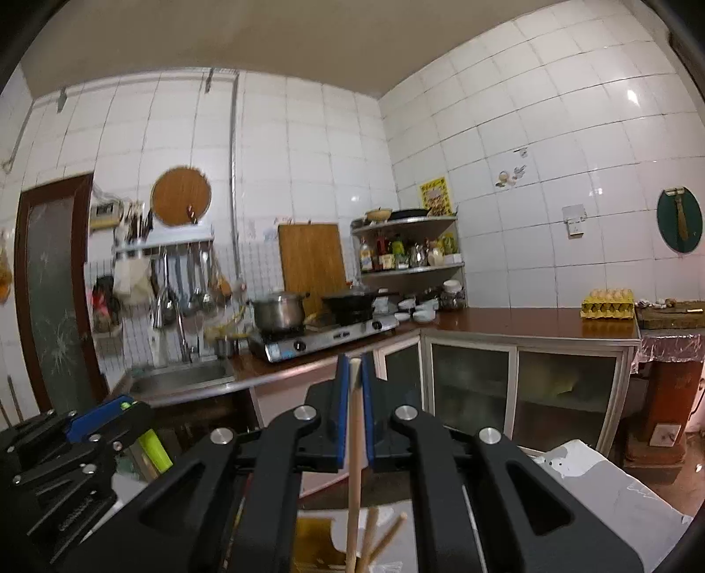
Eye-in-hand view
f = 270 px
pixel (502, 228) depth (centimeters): 148
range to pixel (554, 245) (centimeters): 121
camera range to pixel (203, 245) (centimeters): 127
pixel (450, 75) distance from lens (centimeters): 148
